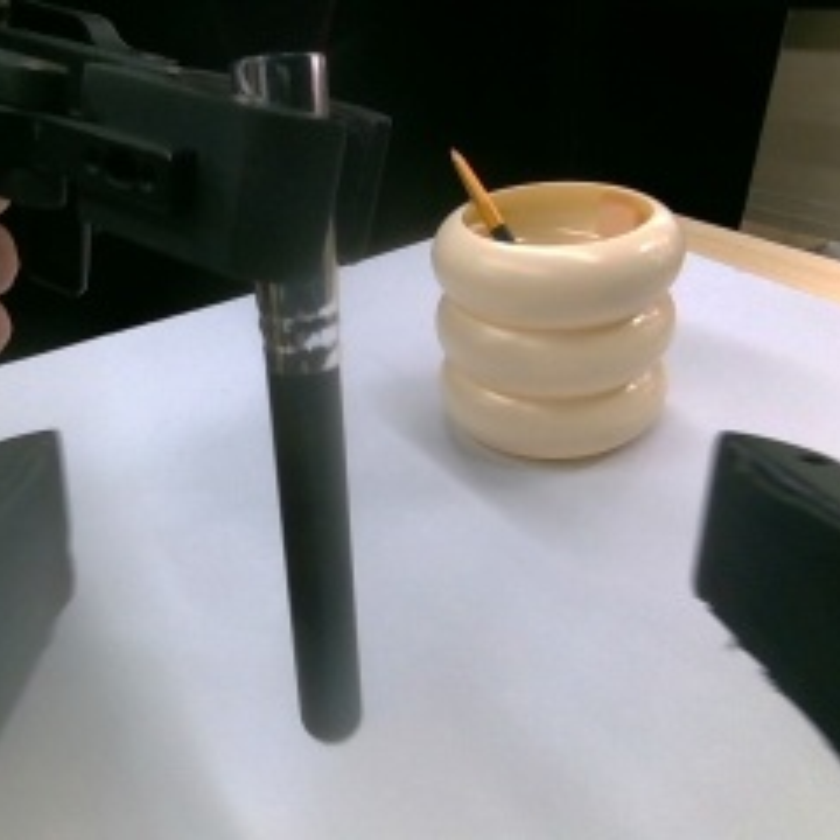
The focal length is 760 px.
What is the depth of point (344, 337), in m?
0.466
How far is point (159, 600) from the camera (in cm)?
29.6
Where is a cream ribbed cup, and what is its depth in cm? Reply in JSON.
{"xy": [558, 302], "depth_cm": 28.6}
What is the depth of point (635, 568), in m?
0.275
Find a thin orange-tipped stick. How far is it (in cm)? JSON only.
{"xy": [481, 201], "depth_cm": 33.5}
